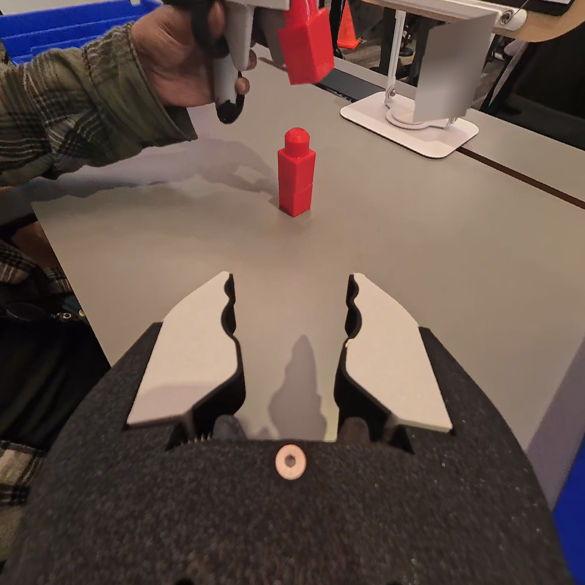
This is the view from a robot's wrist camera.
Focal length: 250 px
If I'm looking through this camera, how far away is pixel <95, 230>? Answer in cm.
30.7 centimeters
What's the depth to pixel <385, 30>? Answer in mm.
2029 millimeters
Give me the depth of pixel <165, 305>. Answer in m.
0.253 meters
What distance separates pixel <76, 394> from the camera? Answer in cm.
26.7 centimeters
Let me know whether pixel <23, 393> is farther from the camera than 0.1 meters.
Yep
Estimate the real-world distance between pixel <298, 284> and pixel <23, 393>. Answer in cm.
27.8 centimeters
